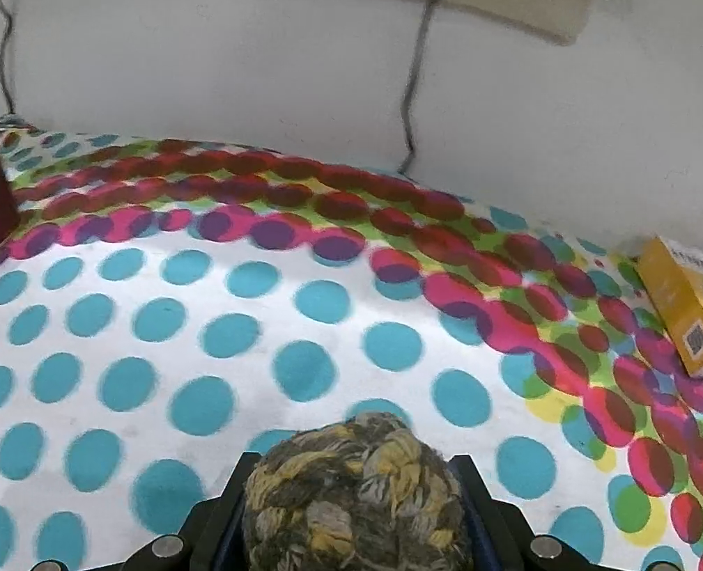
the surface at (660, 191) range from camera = 8.4 in
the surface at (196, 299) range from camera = 7.0 in
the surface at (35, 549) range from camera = 3.6 in
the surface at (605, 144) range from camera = 8.3 in
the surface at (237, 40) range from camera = 9.4 in
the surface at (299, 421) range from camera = 5.5 in
